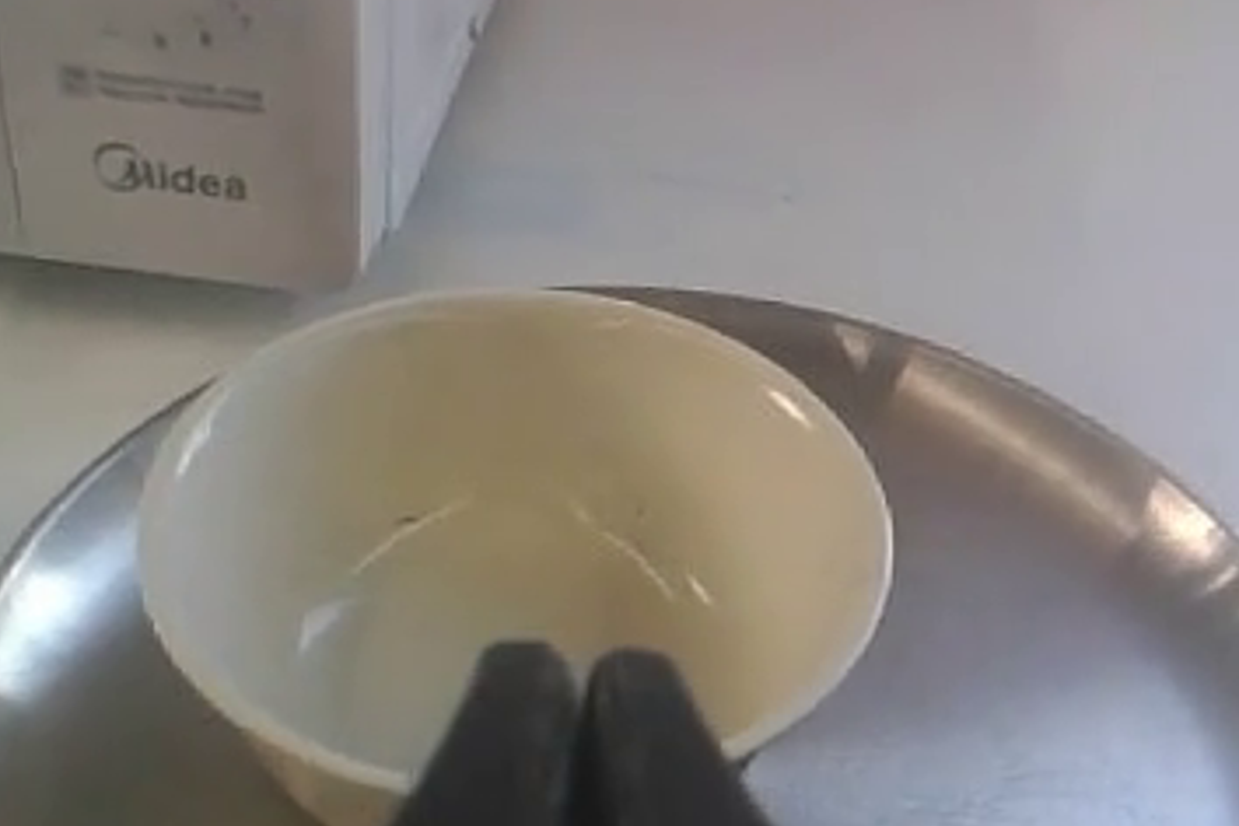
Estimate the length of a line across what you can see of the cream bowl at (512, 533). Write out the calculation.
Actual span ≈ 12.6 cm
Opposite edges: (155, 625), (867, 457)
Span in pixels = √((867 − 155)² + (625 − 457)²) = 732 px
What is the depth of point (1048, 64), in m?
0.590
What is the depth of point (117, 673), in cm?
32.5
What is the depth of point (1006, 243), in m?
0.491
